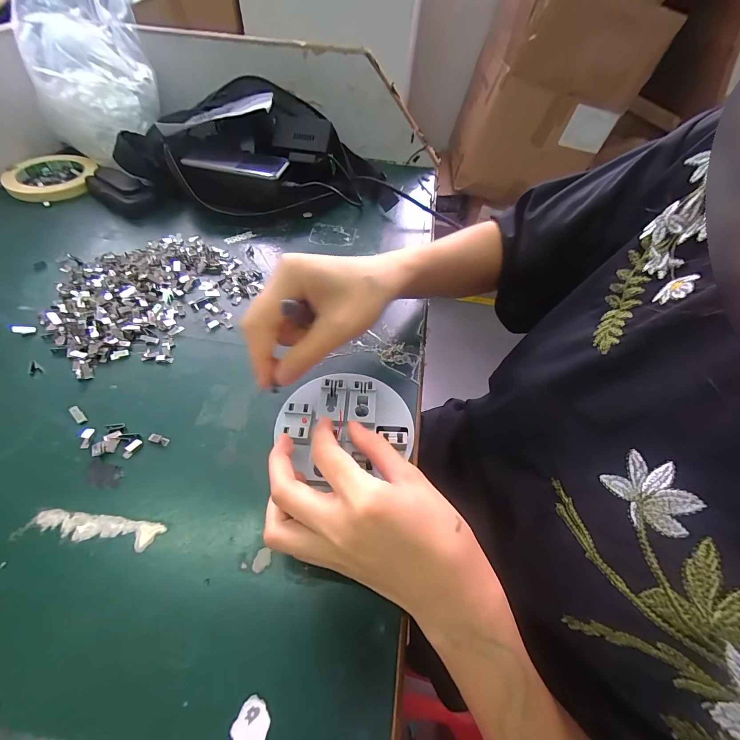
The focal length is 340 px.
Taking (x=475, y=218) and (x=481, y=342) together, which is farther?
(x=481, y=342)

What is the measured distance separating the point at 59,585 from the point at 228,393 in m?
0.15

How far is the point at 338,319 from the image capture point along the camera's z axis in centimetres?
21.6

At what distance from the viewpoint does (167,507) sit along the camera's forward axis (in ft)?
0.76

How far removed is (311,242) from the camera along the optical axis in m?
0.42

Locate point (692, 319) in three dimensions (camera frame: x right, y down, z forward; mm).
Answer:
(157, -24, 166)

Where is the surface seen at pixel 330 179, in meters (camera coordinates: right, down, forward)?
(-0.055, -0.265, 0.474)

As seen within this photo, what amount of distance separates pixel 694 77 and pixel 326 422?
1.52 m

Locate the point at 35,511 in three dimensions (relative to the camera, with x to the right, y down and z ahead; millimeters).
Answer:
(-221, 93, 226)

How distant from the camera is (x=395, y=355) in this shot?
0.32 m

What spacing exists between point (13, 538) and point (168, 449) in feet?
0.32

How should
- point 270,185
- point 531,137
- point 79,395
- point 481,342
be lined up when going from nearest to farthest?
point 79,395
point 270,185
point 531,137
point 481,342

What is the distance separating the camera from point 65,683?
7.03 inches

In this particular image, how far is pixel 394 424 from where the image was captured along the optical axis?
0.27m

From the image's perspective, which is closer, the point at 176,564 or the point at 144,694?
the point at 144,694

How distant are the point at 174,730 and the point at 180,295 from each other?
328mm

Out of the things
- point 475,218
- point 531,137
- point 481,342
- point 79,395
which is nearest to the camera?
point 79,395

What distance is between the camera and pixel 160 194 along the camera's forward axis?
45.3 centimetres

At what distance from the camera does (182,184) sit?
439 millimetres

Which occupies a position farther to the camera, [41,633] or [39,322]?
[39,322]

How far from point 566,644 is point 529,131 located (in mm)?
1398

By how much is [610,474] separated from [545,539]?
2.46 inches

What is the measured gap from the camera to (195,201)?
428 millimetres
